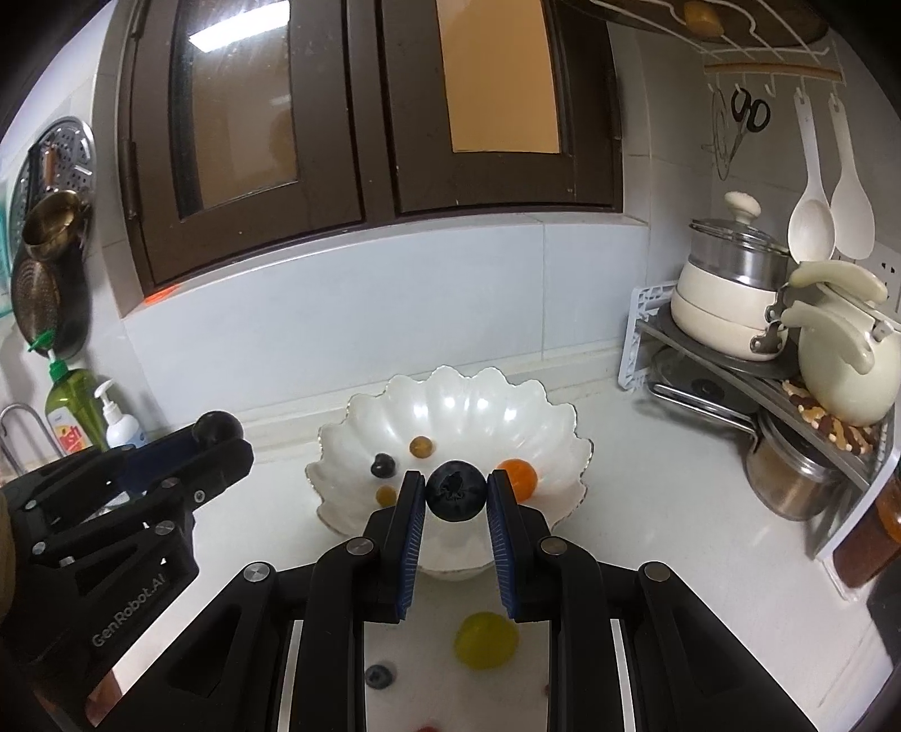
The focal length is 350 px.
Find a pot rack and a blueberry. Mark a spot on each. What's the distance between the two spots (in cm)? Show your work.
Pot rack: pixel (721, 371), depth ~ 30.6 cm
Blueberry: pixel (456, 490), depth ~ 11.7 cm
Gap in the image plane ~ 30.1 cm
Depth gap = 30.6 - 11.7 = 18.9 cm
Total distance = sqrt(gap in the image plane**2 + depth gap**2) = sqrt(30.1**2 + 18.9**2) = 35.5 cm
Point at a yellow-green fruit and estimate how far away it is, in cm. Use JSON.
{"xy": [485, 642], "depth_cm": 19.7}
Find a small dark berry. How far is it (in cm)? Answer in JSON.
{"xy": [382, 465], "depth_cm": 37.7}
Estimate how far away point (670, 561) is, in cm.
26.2
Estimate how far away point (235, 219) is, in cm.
35.7
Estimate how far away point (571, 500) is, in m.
0.278
